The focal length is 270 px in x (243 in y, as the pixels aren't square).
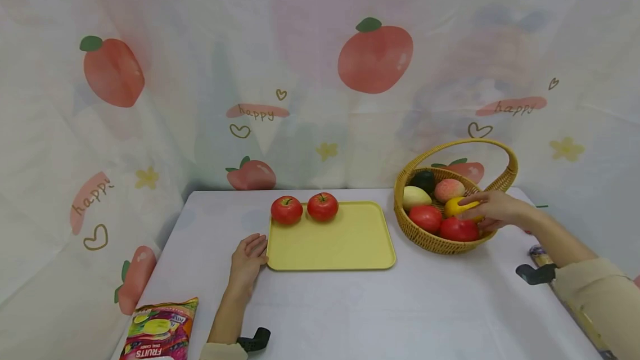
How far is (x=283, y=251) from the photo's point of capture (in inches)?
26.08

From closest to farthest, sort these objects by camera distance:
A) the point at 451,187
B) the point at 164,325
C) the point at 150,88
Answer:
the point at 164,325, the point at 150,88, the point at 451,187

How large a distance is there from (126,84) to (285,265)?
1.898 feet

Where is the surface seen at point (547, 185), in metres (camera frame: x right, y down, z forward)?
(0.642, 0.017, 0.819)

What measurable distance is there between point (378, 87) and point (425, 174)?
31.2 cm

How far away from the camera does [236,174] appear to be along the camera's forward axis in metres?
0.810

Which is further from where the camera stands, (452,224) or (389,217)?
(389,217)

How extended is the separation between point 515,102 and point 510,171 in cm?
17.4

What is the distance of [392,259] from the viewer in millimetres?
656

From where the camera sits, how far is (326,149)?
2.358ft

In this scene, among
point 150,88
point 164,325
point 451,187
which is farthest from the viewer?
point 451,187

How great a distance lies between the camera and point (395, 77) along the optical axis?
59.4 cm

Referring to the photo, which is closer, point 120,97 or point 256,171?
point 120,97

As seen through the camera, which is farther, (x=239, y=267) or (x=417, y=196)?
(x=417, y=196)

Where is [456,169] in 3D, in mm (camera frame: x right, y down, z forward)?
(382, -34, 794)

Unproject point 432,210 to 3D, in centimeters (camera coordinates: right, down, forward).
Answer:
(27.0, 8.1, 67.9)

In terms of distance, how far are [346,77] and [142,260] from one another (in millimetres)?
644

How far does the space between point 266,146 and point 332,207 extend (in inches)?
10.05

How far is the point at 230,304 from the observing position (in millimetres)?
502

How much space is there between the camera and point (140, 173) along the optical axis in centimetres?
62.4

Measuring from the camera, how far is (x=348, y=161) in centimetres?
75.8

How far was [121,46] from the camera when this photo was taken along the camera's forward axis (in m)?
0.540

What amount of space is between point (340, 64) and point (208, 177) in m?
0.534
